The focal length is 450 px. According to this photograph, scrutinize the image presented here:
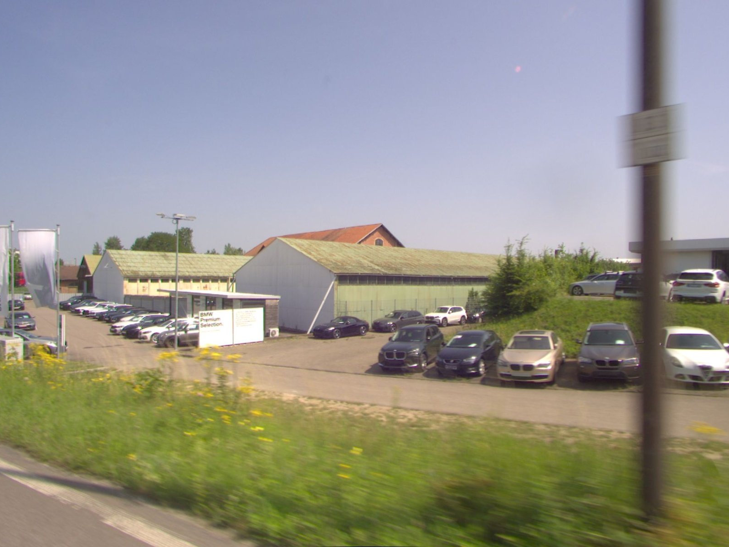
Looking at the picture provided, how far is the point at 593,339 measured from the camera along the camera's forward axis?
639 inches

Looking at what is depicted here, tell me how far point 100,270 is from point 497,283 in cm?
6722

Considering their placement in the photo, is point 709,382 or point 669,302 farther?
point 709,382

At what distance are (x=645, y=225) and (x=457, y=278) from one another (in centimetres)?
4228

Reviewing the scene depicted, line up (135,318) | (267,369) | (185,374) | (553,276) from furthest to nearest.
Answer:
(135,318) > (553,276) > (267,369) > (185,374)

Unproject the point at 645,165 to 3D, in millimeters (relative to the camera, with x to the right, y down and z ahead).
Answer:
(1346, -497, 2141)

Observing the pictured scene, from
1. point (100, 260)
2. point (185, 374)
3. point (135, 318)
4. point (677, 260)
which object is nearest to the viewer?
point (677, 260)

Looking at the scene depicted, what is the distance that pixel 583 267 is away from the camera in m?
34.9

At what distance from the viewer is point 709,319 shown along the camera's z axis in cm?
1814

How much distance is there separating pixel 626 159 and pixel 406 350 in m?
15.5

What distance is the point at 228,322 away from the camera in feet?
87.1

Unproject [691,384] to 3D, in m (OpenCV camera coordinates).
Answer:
(10.11, 3.29, 13.72)

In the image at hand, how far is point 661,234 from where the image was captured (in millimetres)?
2082

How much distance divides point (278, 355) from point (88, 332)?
20.2m

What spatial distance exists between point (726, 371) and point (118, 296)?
65.7 m

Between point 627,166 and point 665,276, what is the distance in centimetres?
53

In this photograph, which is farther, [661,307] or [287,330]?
[287,330]

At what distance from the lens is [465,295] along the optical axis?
44606mm

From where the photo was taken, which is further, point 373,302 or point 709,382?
point 373,302

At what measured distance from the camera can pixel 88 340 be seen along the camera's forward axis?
29.0 metres

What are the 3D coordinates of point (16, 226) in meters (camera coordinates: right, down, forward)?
(-14.49, -1.85, 18.72)

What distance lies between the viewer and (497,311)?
83.6 feet

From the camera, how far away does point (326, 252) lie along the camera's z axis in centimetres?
3871
